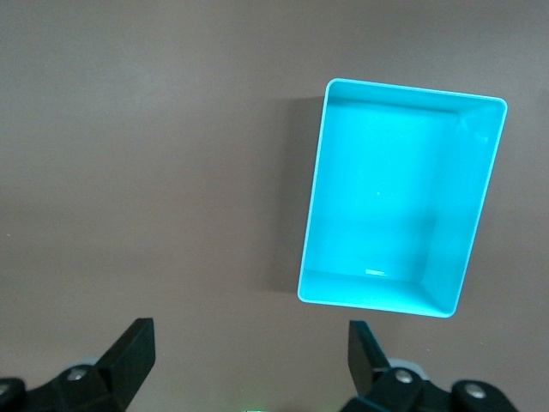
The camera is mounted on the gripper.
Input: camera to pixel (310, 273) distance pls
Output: 58.3 cm.
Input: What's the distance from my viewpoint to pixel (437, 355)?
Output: 62.0 cm.
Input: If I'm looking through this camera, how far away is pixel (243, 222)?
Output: 57.5 cm.
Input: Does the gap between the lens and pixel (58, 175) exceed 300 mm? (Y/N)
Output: Y.
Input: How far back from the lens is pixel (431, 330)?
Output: 60.9 cm.
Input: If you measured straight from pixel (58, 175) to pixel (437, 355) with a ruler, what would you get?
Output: 75.5 cm.
